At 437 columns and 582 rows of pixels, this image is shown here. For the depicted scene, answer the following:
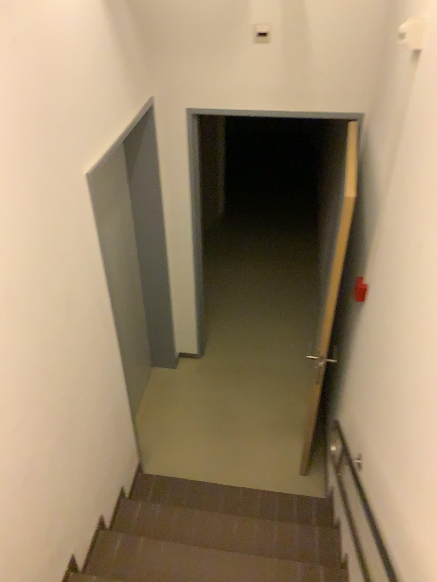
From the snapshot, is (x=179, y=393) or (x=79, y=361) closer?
(x=79, y=361)

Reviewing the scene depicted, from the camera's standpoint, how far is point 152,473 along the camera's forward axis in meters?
3.14

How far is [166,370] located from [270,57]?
7.89ft

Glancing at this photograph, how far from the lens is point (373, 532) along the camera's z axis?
65.9 inches

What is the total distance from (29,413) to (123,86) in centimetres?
150

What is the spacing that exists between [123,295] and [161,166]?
0.84 meters

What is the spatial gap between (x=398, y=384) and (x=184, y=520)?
5.08 ft

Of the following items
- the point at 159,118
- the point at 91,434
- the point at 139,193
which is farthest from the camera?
the point at 139,193

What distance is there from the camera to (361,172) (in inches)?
104

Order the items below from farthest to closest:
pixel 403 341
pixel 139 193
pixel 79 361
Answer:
pixel 139 193 → pixel 79 361 → pixel 403 341

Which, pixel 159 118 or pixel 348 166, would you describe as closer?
pixel 348 166

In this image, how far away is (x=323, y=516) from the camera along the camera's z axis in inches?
106

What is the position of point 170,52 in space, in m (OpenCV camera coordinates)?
(-0.25, -1.25, 2.61)

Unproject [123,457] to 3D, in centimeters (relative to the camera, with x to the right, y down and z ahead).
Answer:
(-53, 96, 271)

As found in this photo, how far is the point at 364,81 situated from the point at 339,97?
146 mm

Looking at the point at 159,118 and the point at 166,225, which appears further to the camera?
the point at 166,225

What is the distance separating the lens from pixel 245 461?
3.25 meters

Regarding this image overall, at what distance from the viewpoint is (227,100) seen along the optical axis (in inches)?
107

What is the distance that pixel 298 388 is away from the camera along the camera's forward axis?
3.75m

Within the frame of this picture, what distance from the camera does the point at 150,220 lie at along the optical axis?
316 cm

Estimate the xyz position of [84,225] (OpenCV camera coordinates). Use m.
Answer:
(-0.52, -0.23, 1.91)

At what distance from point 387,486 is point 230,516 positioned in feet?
4.22

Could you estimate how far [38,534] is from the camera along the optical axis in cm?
171
